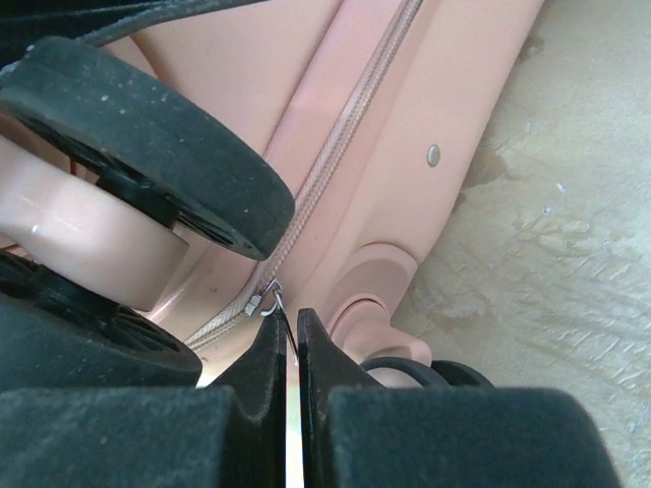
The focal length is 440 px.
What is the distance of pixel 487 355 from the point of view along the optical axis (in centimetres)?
19.9

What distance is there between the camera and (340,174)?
0.514ft

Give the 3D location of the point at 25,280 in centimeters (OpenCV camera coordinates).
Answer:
(-5.3, 0.6, 7.5)

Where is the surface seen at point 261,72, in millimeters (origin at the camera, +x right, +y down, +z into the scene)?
(-20, -54, 138)

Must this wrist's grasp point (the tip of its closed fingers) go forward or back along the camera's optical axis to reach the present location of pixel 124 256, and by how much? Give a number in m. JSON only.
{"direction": "back", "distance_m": 0.072}

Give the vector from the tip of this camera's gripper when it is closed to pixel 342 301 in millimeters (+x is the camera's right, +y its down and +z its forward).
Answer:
(17, -5, 31)

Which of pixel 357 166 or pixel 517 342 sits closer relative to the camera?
pixel 357 166

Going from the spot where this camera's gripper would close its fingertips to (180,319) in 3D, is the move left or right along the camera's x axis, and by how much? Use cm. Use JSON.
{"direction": "left", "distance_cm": 3.4}

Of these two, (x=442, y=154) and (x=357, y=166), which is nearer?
(x=357, y=166)

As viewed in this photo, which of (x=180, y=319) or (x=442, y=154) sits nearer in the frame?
(x=180, y=319)

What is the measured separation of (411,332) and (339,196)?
0.099 m

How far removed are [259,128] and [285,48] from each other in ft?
0.087

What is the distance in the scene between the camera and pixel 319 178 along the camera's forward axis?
0.495 feet

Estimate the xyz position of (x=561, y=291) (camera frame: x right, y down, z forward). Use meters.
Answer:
(0.100, 0.020, 0.193)

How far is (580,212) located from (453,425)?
0.660 ft

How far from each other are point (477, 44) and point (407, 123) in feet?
0.196

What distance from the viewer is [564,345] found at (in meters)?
0.182

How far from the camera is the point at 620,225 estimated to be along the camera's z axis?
19.1 cm

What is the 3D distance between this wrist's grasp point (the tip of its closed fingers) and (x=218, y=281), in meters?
0.031

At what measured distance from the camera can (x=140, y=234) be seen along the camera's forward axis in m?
0.076

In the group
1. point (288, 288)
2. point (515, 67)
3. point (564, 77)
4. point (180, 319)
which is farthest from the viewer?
point (515, 67)

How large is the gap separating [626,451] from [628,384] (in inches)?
0.91

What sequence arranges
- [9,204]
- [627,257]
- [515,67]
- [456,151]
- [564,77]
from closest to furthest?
[9,204] → [627,257] → [456,151] → [564,77] → [515,67]

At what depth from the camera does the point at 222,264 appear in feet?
0.446

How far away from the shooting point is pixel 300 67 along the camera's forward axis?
5.70 inches

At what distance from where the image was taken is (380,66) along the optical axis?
157 millimetres

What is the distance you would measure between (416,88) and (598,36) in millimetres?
136
